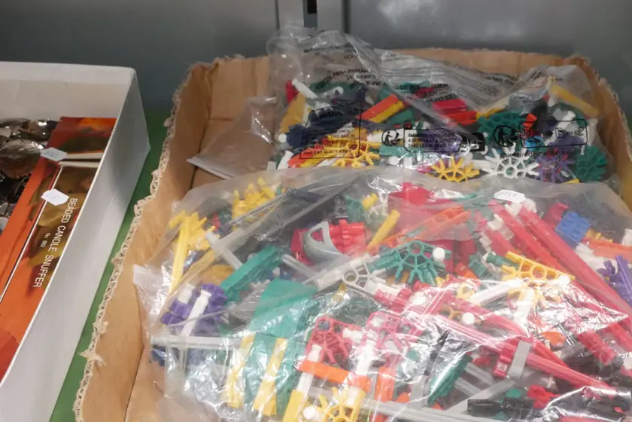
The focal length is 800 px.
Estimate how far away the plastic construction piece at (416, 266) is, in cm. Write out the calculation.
Endpoints: (374, 259), (447, 274)
True span: about 3.8 cm
Span in the image = sqrt((447 - 374)^2 + (274 - 259)^2) = 75 px
Depth = focal length * true span / span in the image = 800 * 3.8 / 75 = 40.5 cm
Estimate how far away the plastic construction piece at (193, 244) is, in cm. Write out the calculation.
Endpoints: (176, 215), (176, 288)
True span: about 3.9 cm
Span in the image = 288 - 215 = 73 px
Depth = focal length * true span / span in the image = 800 * 3.9 / 73 = 42.7 cm
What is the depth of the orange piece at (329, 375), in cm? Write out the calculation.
Endpoints: (299, 364), (369, 387)
True span: about 3.7 cm
Span in the image = sqrt((369 - 299)^2 + (387 - 364)^2) = 74 px
Depth = focal length * true span / span in the image = 800 * 3.7 / 74 = 40.0 cm
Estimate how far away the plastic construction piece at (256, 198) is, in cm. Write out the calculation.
Endpoints: (231, 211), (275, 187)
True span: about 3.1 cm
Span in the image = sqrt((275 - 231)^2 + (211 - 187)^2) = 50 px
Depth = focal length * true span / span in the image = 800 * 3.1 / 50 = 49.6 cm
